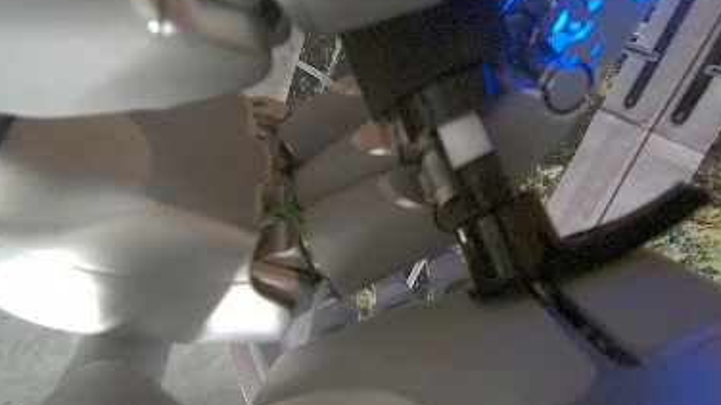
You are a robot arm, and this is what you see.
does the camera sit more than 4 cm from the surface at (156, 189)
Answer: yep
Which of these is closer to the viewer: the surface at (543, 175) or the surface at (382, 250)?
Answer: the surface at (382, 250)
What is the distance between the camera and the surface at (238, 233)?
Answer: 10 cm
